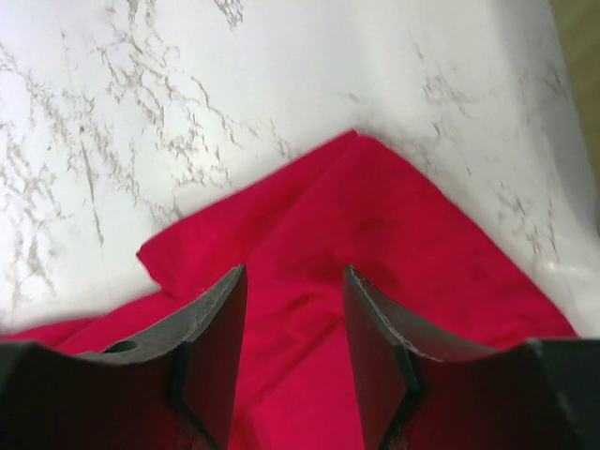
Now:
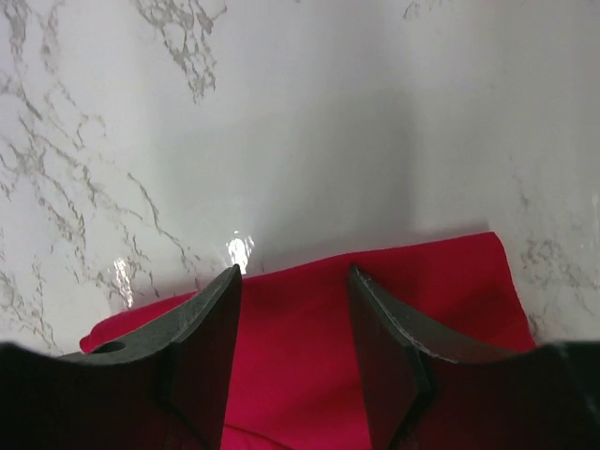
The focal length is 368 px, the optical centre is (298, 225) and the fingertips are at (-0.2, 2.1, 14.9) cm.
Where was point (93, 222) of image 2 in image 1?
[169, 109]
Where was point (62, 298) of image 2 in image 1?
[146, 162]
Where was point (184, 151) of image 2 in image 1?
[224, 58]
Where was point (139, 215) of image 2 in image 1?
[197, 100]
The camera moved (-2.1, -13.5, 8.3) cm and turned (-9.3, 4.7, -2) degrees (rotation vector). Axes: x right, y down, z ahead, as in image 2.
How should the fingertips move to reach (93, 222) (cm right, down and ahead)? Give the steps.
Match in image 1: (169, 109)
Lens distortion: small
Without the rotation = (169, 109) rotated by (9.3, -4.7, 2) degrees = (129, 28)
Parallax in y = 28 − 222 = -194 px
Pixels from centre = 28 − 225 = -197 px
Depth = (focal length × move down − pixels from centre × move ahead) ÷ parallax = (368 × (-13.5) − (-197) × 8.3) ÷ (-194) = (-4968 − (-1635.1)) ÷ (-194) = -3332.9 ÷ (-194) = 17.2 cm
Right of the camera = (x − centre x) × depth ÷ focal length = (93 − 298) × 17.2 ÷ 368 = -9.6 cm
Down from the camera = (y − centre y) × depth ÷ focal length = (222 − 225) × 17.2 ÷ 368 = -0.1 cm
Offset = (right, down, depth) − fingertips = (-9.6, -0.1, 17.2) − (-0.2, 2.1, 14.9) = (-9.4, -2.2, 2.3) cm
Between the fingers? no
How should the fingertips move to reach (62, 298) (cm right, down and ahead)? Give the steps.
Match in image 1: (146, 162)
Lens distortion: small
Without the rotation = (146, 162) rotated by (9.3, -4.7, 2) degrees = (105, 88)
Parallax in y = 88 − 298 = -210 px
Pixels from centre = 88 − 225 = -137 px
Depth = (focal length × move down − pixels from centre × move ahead) ÷ parallax = (368 × (-13.5) − (-137) × 8.3) ÷ (-210) = (-4968 − (-1137.1)) ÷ (-210) = -3830.9 ÷ (-210) = 18.2 cm
Right of the camera = (x − centre x) × depth ÷ focal length = (62 − 298) × 18.2 ÷ 368 = -11.7 cm
Down from the camera = (y − centre y) × depth ÷ focal length = (298 − 225) × 18.2 ÷ 368 = 3.6 cm
Offset = (right, down, depth) − fingertips = (-11.7, 3.6, 18.2) − (-0.2, 2.1, 14.9) = (-11.5, 1.5, 3.3) cm
Between the fingers? no
